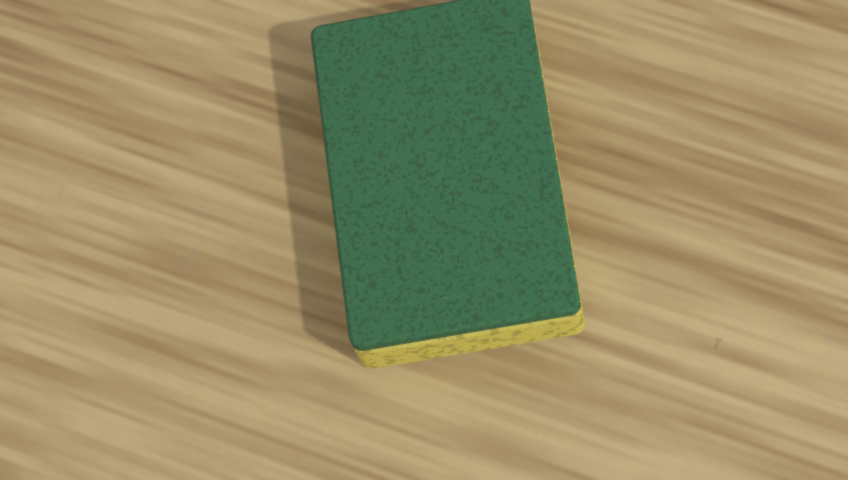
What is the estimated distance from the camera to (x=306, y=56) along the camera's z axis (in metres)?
0.65

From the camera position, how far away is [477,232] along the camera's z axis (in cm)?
59.6

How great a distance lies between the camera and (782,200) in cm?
61.3

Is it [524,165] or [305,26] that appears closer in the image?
[524,165]

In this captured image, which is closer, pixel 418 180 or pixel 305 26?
pixel 418 180

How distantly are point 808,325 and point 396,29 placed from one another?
14.5 centimetres

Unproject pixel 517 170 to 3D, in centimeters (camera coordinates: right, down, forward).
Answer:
(2.6, -2.0, 60.1)

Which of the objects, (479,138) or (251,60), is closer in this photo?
(479,138)

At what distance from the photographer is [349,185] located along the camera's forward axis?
606mm

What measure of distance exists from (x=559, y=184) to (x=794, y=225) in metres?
0.07

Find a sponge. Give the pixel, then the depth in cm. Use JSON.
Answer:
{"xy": [444, 182], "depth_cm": 60.2}

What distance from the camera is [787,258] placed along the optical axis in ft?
1.99

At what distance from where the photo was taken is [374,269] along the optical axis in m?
0.60

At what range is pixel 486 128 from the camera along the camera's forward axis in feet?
1.99

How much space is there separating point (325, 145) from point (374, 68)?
27 millimetres

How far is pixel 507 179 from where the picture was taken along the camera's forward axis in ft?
1.97

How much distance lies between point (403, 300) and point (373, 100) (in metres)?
0.06

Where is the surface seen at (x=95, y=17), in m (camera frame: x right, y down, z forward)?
(-0.102, -0.069, 0.663)
